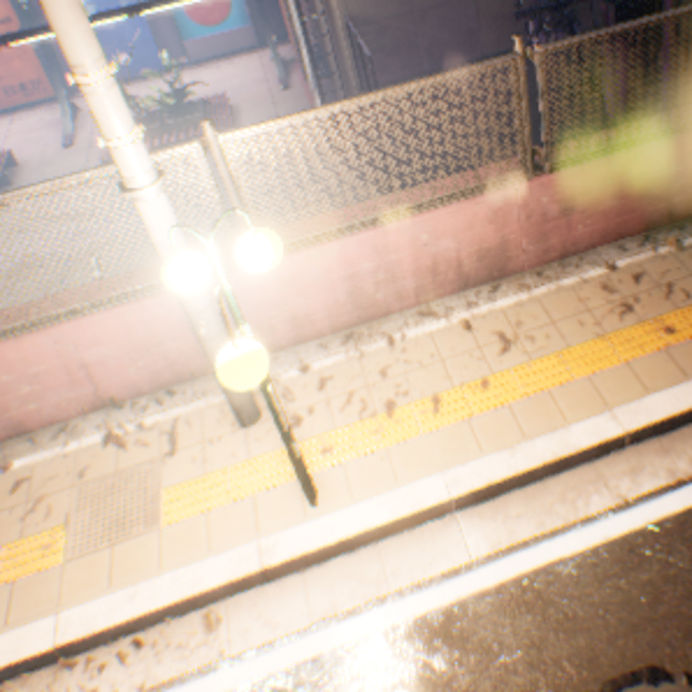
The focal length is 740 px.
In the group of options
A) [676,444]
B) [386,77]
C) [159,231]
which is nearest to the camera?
[159,231]

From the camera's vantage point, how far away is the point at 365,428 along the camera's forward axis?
6.16 meters

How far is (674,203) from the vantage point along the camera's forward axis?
672cm

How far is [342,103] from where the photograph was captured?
534 centimetres

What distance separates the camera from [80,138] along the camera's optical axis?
82.8 feet

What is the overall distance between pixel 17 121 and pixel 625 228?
2596 centimetres

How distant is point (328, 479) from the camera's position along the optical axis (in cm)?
593

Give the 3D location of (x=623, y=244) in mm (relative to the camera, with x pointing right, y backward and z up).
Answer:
(2690, -6852, 975)

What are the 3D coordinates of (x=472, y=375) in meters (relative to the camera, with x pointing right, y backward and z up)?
(1.08, -6.27, -0.21)

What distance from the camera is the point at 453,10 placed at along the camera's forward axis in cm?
1609

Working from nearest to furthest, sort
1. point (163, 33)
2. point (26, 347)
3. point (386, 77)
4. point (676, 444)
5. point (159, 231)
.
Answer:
point (159, 231) → point (676, 444) → point (26, 347) → point (386, 77) → point (163, 33)

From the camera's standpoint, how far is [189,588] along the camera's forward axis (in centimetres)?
562

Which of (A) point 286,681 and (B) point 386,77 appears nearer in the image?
(A) point 286,681

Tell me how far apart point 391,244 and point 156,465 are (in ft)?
8.43

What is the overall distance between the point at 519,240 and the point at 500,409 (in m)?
1.65

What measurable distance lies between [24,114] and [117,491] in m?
25.3

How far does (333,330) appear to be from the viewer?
692cm

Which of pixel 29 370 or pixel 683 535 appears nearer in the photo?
pixel 683 535

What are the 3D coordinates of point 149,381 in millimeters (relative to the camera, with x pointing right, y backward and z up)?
(-1646, -6880, -241)

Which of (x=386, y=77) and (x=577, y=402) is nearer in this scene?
(x=577, y=402)

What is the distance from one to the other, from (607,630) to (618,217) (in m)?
3.59

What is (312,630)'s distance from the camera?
5.42 meters

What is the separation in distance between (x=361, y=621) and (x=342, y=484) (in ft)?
3.07
